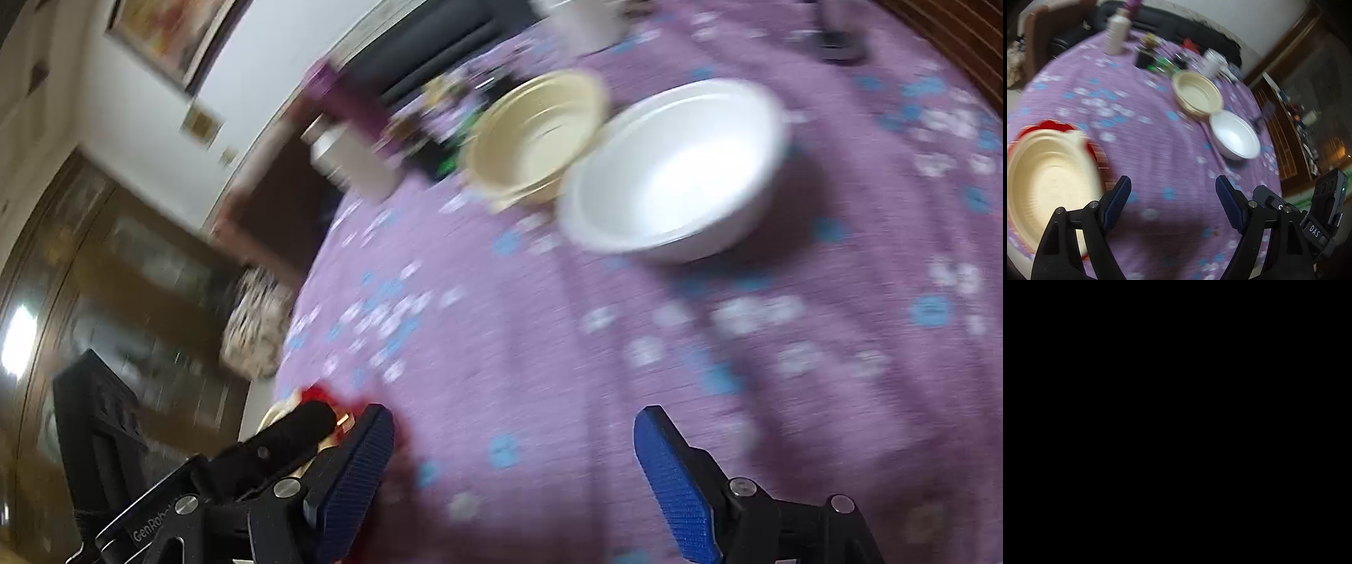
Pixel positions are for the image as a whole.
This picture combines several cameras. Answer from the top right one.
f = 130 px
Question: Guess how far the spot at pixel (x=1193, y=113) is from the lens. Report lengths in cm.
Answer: About 30.5 cm.

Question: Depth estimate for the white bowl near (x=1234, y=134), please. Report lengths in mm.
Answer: About 354 mm.

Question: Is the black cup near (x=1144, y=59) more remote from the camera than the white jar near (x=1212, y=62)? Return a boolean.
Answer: False

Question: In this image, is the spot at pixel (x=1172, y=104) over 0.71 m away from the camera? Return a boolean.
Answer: False

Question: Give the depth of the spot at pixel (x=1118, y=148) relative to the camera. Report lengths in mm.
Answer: About 218 mm.

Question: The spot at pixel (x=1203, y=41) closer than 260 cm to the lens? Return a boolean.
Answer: True

